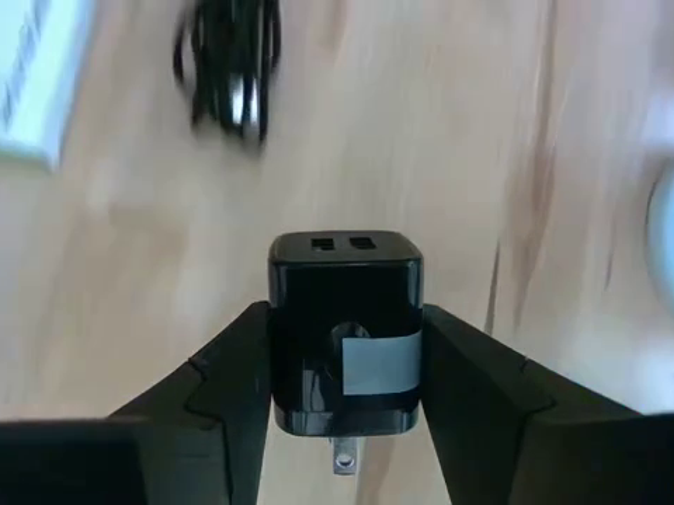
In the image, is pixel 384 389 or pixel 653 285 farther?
pixel 653 285

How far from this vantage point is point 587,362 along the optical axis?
207mm

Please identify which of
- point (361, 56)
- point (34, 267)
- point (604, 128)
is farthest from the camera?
point (604, 128)

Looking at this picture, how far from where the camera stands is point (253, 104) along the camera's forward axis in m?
0.180

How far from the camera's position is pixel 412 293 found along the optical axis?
3.62 inches

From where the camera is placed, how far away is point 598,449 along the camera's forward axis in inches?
1.94

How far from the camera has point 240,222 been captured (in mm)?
184

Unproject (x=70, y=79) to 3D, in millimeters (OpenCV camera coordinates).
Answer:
(-103, -67, 169)

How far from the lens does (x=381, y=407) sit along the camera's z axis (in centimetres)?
9.5

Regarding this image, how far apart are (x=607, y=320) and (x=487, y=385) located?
0.172 m

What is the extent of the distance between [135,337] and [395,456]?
0.371ft

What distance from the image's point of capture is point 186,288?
0.579ft

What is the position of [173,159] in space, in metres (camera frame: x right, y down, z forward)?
(-0.066, -0.038, 0.181)

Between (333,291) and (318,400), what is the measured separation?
0.024m

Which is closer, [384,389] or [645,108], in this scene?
[384,389]

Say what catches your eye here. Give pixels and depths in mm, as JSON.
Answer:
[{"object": "metal prong", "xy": [344, 456], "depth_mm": 106}, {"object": "small black cube", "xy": [346, 328], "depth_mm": 92}]

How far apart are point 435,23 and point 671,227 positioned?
0.142 metres

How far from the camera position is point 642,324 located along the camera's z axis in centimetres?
21.4
